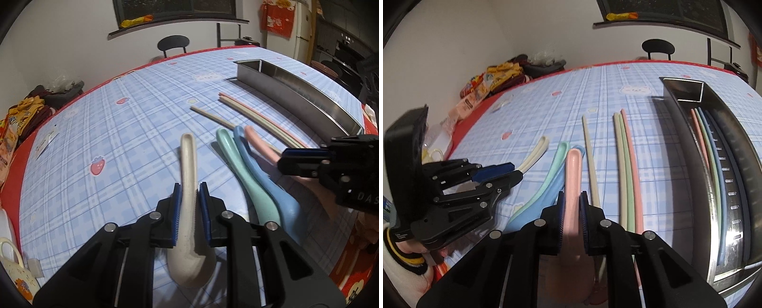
Seen from the camera, the single cream chopstick at pixel (590, 154) lies at a depth of 17.4 cm.
The camera is separated from the cream spoon at pixel (537, 156) by 19.6 cm.
The straight-line distance between the cream spoon at pixel (537, 156) and the long steel tray at pixel (679, 118) is 19.0 cm.
The picture puts the surface at (537, 88) at a depth of 43.0 cm.
The scene depth at the pink spoon at pixel (573, 166) is 14.5 cm.
